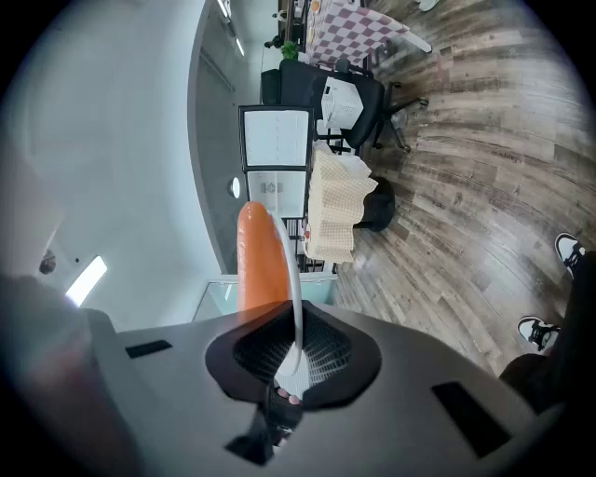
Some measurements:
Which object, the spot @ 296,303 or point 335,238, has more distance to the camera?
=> Point 335,238
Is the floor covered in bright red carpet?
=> No, the floor has a wood-plank look.
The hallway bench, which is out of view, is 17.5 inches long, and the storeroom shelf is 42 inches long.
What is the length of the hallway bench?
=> 17.5 inches
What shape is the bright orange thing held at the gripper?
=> It is long and rounded, with a tapering end.
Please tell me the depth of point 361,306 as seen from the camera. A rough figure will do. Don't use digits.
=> One hundred fifty-five centimetres
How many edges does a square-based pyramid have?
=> Eight edges
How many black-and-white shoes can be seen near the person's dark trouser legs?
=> Two shoes
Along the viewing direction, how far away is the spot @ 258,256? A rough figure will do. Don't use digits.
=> Eleven centimetres
